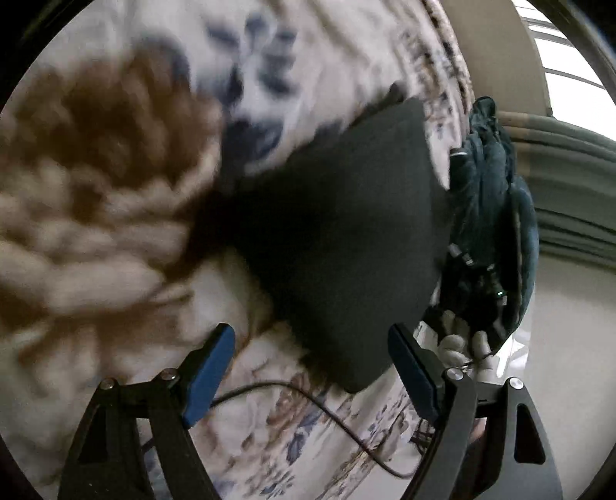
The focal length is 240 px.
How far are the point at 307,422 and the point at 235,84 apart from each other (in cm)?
27.4

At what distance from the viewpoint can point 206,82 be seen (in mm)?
73

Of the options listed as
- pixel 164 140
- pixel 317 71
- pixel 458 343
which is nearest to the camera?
pixel 164 140

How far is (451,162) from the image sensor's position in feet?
1.263

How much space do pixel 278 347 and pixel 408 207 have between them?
0.472ft

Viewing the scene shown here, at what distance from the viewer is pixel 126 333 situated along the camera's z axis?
72 millimetres

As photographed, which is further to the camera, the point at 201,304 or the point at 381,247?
the point at 381,247

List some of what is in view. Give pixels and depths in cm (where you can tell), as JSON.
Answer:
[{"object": "dark teal sleeve", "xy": [489, 215], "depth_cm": 41.2}, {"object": "small dark grey garment", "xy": [346, 237]}, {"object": "floral bedspread", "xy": [96, 192]}, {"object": "black cable", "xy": [344, 428]}]

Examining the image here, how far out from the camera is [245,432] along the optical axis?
140 millimetres

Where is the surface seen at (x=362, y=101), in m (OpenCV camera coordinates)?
(0.043, -0.132, 0.159)

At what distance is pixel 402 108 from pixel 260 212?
13.3 centimetres

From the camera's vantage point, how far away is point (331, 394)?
21.9 cm

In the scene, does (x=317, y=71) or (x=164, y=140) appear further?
(x=317, y=71)

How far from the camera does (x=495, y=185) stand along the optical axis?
0.431m

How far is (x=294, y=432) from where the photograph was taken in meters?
0.186

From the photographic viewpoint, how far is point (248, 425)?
141mm

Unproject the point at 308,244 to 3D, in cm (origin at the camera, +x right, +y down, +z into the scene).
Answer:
(-0.1, -0.8, 11.2)

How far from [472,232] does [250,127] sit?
494mm
